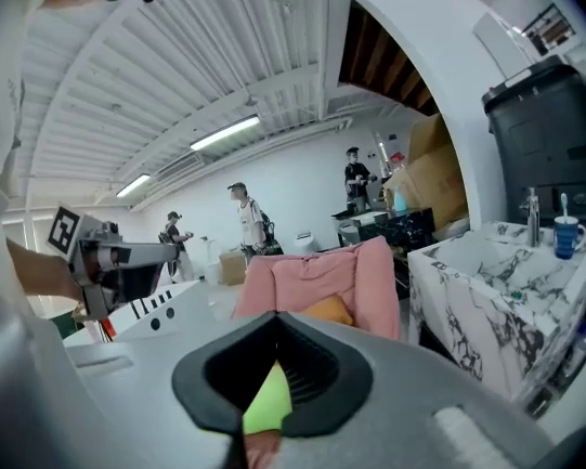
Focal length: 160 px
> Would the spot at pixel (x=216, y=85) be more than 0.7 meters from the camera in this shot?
yes
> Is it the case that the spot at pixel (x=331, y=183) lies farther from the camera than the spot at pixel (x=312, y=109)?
yes
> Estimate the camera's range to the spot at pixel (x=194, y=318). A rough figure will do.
1.5 meters
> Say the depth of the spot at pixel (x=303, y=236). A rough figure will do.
3.4 meters
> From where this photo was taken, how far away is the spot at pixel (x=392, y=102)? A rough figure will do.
2.4 meters
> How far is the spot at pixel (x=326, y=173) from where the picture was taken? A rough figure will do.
3.3 meters
